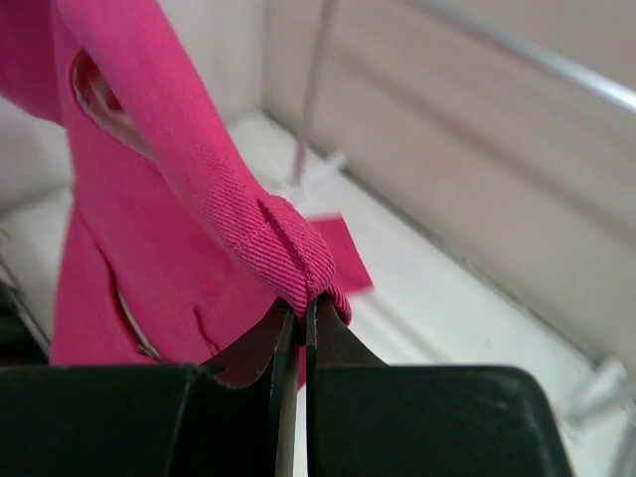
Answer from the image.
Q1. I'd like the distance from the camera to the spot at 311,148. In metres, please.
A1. 1.076

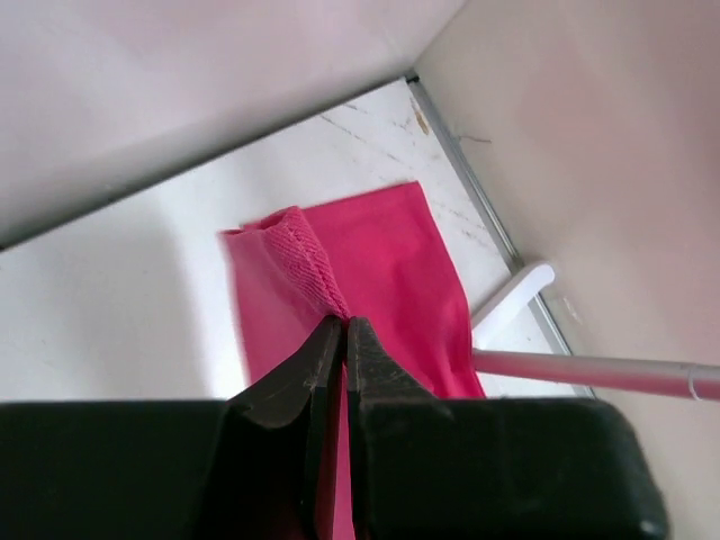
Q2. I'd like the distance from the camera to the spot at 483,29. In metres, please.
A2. 0.448

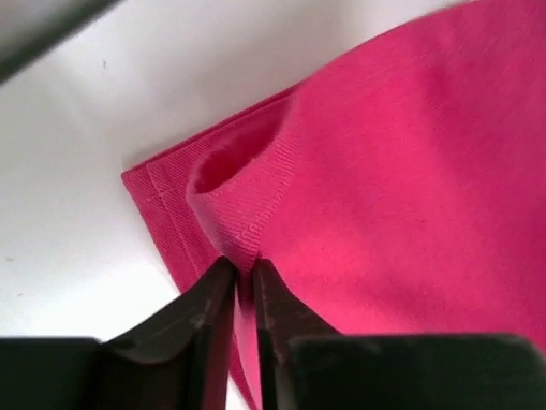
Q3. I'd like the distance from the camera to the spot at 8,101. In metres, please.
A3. 0.183

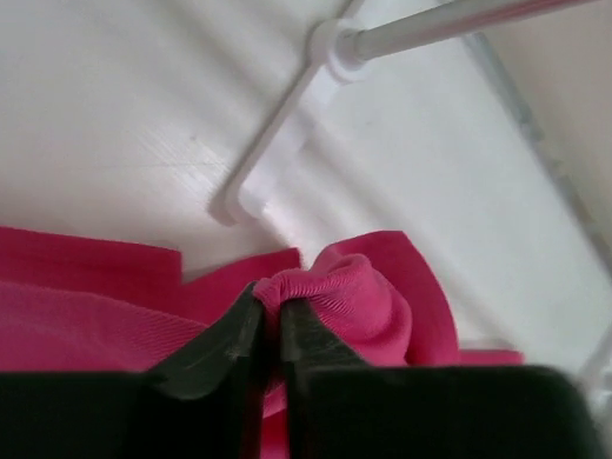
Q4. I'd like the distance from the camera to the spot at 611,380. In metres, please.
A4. 0.734

